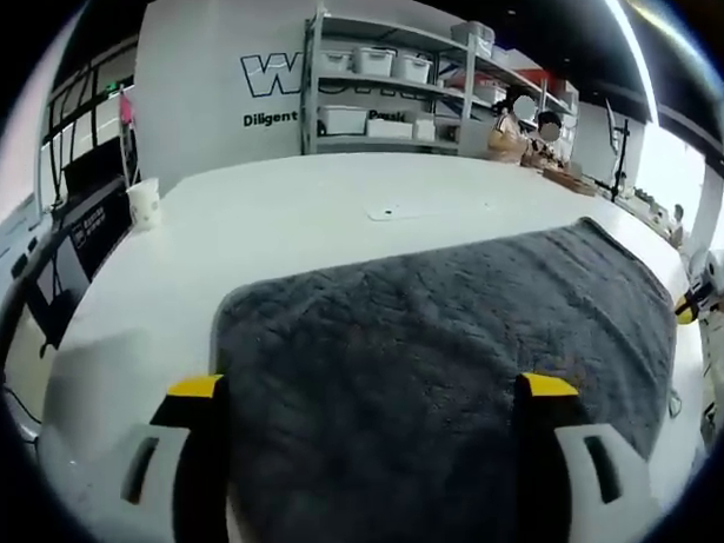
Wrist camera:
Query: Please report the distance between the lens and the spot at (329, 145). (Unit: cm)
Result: 215.6cm
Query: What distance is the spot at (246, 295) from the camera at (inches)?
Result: 7.7in
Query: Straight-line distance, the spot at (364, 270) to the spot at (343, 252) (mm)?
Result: 48mm
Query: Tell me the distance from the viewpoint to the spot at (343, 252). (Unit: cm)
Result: 27.2cm
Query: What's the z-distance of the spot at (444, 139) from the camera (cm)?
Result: 250.8cm
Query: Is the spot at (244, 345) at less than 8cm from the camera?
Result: no
